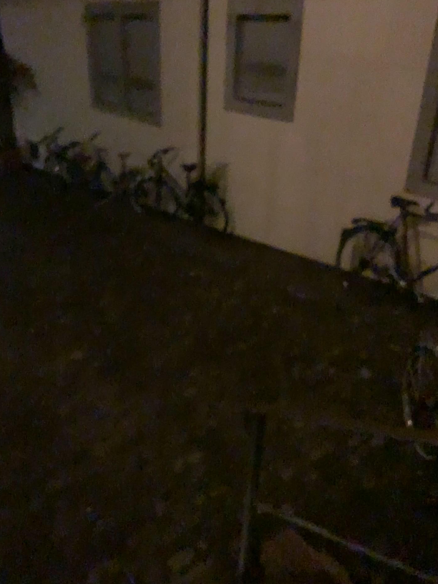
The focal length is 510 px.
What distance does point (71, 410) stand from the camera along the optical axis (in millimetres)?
3279

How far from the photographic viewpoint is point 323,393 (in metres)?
3.39

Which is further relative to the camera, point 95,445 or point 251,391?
point 251,391

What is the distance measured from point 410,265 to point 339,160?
3.96 feet

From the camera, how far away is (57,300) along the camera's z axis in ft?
15.5

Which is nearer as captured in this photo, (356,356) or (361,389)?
(361,389)

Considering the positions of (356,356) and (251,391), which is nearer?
(251,391)

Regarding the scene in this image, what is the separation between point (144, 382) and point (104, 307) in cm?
125

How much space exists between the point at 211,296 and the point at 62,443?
219 centimetres

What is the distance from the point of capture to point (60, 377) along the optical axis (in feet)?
11.9

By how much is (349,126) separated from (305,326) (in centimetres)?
194

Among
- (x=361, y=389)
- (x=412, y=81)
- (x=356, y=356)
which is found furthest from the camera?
(x=412, y=81)

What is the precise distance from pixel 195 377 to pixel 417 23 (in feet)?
10.8

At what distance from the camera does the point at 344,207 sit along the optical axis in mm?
4974

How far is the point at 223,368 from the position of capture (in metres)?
3.74

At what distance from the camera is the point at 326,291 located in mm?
4846

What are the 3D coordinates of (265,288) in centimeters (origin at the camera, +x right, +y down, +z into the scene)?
(46, -3, 494)

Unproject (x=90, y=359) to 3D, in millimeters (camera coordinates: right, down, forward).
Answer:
(-975, 509, 3846)

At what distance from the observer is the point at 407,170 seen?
440 cm

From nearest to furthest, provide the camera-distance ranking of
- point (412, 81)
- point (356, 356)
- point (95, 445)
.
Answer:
1. point (95, 445)
2. point (356, 356)
3. point (412, 81)

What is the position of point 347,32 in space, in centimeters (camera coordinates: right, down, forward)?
(115, -232, 448)

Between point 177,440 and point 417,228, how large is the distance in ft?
9.53

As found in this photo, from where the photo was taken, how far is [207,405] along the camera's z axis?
10.9ft
